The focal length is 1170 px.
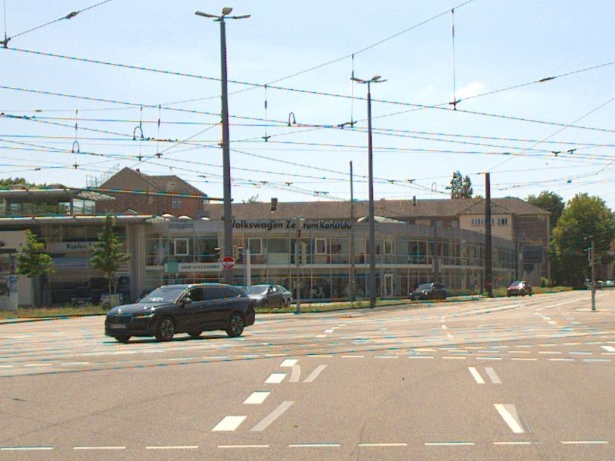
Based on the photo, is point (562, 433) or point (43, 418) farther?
point (43, 418)

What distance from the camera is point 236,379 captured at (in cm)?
1908

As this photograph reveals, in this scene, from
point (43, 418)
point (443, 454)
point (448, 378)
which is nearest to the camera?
point (443, 454)

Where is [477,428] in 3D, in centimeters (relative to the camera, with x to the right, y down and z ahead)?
(190, 211, 1294)

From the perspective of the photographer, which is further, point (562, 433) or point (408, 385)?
point (408, 385)

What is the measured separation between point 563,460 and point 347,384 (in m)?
8.09

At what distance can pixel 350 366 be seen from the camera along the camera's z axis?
2146 centimetres

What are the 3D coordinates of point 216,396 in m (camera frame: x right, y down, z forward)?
(-1.30, 2.27, 16.89)

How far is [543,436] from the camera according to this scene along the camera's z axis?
40.0ft

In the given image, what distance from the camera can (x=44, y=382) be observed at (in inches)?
737

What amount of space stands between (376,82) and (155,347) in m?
52.0

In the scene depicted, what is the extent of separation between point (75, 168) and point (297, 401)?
2741 cm

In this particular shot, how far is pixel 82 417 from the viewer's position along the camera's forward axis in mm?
14205

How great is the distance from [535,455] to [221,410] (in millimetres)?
5248

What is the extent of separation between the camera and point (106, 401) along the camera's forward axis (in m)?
16.1

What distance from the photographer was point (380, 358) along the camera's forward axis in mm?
23073

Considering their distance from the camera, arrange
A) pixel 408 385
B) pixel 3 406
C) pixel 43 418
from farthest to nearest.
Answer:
pixel 408 385
pixel 3 406
pixel 43 418

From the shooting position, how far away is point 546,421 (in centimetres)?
1363

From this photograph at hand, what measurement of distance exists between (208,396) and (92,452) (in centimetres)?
571

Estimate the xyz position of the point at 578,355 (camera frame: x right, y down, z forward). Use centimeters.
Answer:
(566, 248, 2413)

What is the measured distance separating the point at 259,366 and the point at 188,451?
10476 mm

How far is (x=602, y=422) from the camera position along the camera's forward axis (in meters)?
13.4
